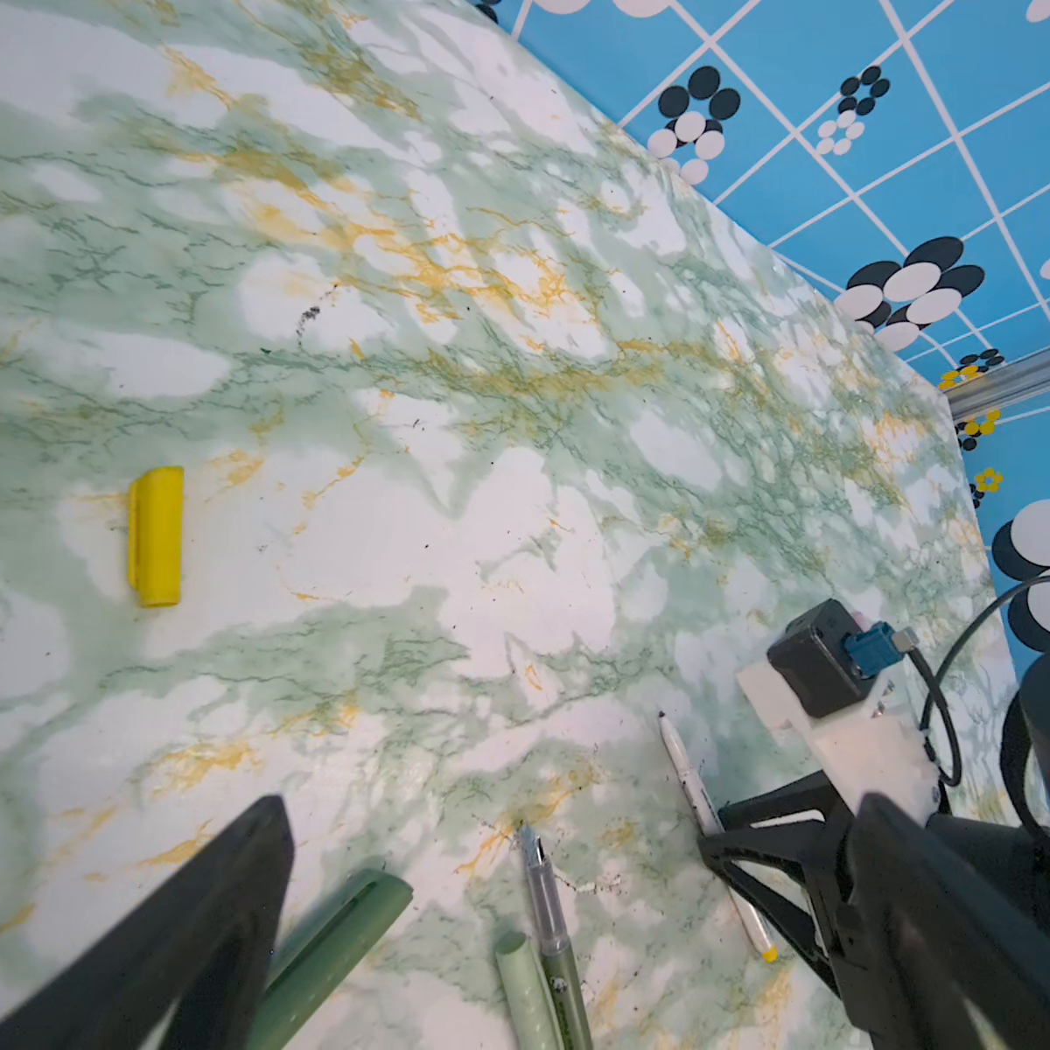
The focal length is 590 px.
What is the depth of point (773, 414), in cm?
47.3
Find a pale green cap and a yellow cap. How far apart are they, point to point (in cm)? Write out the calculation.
Pale green cap: pixel (521, 996), depth ≈ 21.5 cm
Yellow cap: pixel (157, 536), depth ≈ 18.6 cm
Gap across the image ≈ 19.6 cm
Depth gap = 21.5 - 18.6 = 2.9 cm
Total distance = √(gap across the image² + depth gap²) = √(19.6² + 2.9²) = 19.8 cm
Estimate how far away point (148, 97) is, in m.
0.230
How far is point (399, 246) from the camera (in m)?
0.288
